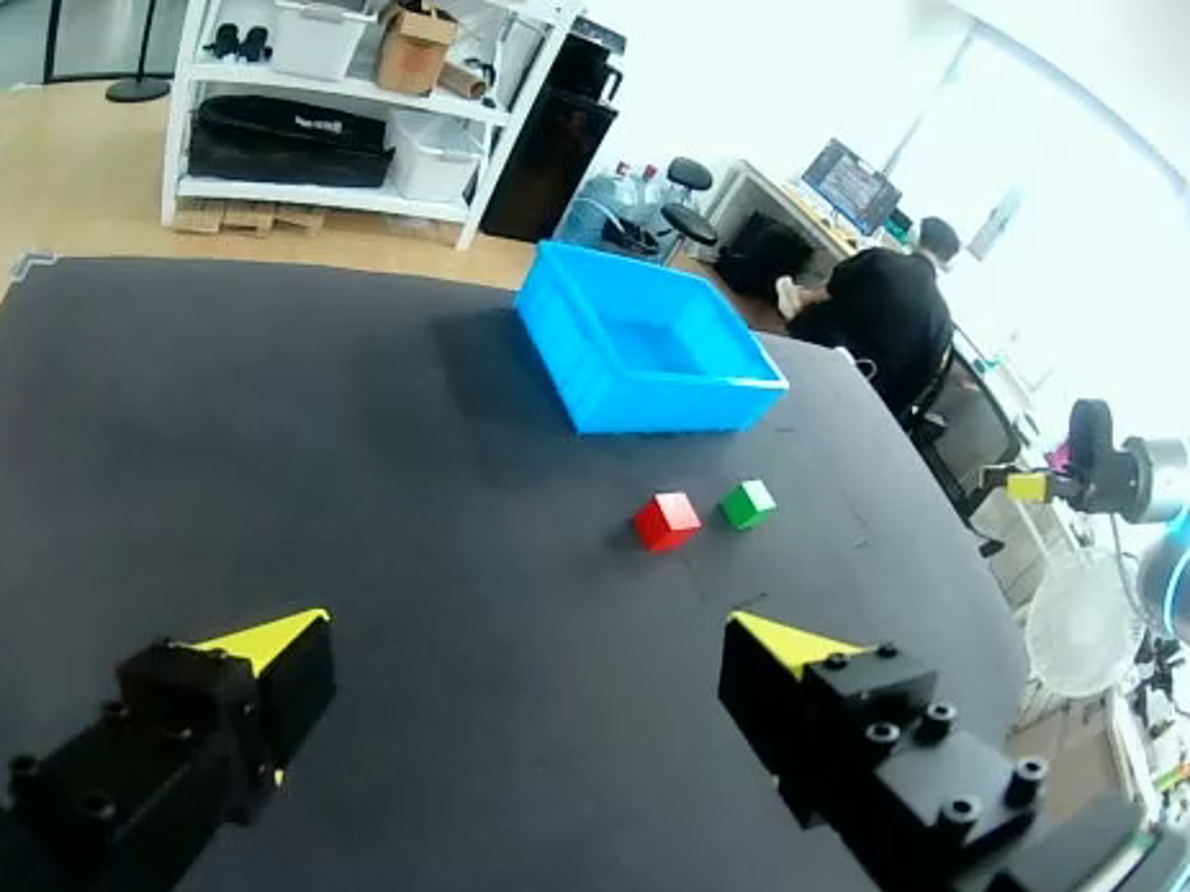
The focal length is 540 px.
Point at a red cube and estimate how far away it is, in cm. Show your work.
Position in the image: (666, 523)
Opposite edges: (637, 536), (693, 508)
Size in pixels = sqrt((693 - 637)^2 + (536 - 508)^2) = 63 px
Real size ≈ 4.3 cm
Distance from the camera = focal length * real size / size in pixels = 540 * 4.3 / 63 = 36.9 cm
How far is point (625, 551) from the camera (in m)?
0.356
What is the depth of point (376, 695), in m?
0.232
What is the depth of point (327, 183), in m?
1.629
